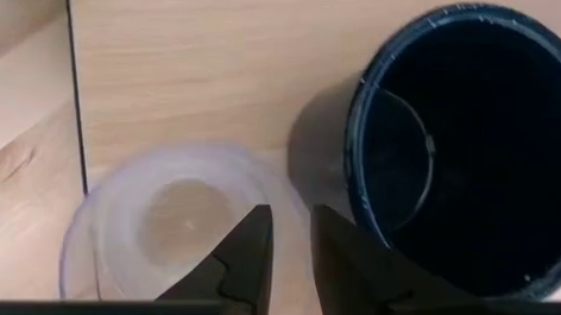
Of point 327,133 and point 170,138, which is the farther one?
point 327,133

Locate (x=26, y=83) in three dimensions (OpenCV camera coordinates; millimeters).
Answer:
(-145, -42, 210)

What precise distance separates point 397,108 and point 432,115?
19 mm

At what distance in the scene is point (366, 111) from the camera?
11.7cm

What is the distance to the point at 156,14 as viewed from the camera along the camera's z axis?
0.187m

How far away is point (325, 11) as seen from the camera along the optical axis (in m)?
0.212

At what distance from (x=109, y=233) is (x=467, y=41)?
172 millimetres

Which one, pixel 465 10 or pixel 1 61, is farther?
pixel 1 61

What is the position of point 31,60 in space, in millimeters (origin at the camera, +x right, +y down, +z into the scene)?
(-143, -56, 211)

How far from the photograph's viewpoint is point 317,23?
0.210 m

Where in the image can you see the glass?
[168,228]

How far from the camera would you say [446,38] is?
137 millimetres

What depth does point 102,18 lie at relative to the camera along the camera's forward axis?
0.180m

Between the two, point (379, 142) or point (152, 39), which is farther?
point (379, 142)

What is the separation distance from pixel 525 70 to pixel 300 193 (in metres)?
0.111

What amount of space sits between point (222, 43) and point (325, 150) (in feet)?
0.254

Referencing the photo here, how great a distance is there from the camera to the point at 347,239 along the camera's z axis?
84mm

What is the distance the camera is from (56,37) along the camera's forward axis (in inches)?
8.44
